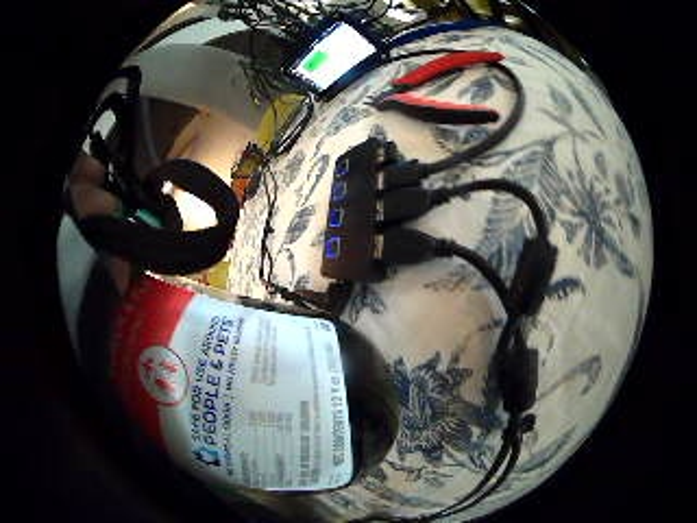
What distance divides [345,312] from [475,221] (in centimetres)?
8.5

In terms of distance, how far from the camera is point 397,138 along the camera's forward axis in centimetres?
9.6

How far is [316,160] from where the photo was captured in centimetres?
17.4

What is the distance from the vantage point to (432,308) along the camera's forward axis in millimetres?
67

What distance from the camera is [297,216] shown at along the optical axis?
172 millimetres

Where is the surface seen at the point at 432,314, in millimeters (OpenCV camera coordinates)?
(35, 28, 66)

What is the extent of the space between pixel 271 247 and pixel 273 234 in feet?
0.061

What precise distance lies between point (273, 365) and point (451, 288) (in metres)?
0.077

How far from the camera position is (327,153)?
0.160 meters

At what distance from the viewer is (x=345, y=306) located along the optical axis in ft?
0.325

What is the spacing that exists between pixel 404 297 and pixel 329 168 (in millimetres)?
133

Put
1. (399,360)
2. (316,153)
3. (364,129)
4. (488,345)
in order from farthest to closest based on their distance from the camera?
1. (316,153)
2. (364,129)
3. (399,360)
4. (488,345)

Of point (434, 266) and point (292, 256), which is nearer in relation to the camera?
point (434, 266)

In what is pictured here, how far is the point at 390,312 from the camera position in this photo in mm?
79

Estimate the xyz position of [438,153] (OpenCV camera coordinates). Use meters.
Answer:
(0.046, -0.053, 0.073)

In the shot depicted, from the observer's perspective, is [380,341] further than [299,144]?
No

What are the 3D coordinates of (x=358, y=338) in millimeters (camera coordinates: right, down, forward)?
(3, 50, 88)

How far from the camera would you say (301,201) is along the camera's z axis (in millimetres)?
173

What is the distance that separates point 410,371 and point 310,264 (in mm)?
106

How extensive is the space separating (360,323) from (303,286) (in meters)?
0.067

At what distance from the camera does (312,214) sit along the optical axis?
14.9 cm

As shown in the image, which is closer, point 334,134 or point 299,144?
point 334,134

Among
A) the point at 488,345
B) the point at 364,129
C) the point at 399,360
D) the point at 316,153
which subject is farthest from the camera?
the point at 316,153
